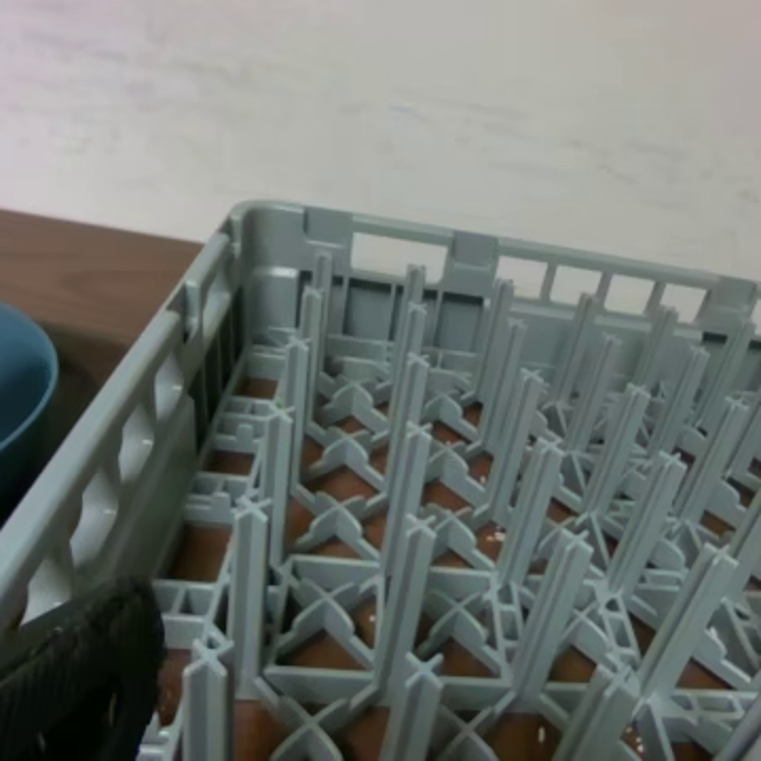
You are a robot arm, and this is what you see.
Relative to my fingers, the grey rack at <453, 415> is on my left.
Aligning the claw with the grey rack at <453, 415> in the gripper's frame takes 1.9 cm left and 12.2 cm down.
